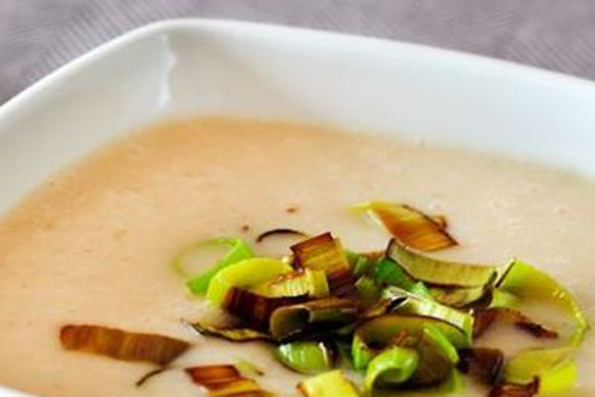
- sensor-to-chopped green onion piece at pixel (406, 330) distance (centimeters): 54.8
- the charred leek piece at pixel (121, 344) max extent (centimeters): 2.7
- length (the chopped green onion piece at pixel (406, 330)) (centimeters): 2.3
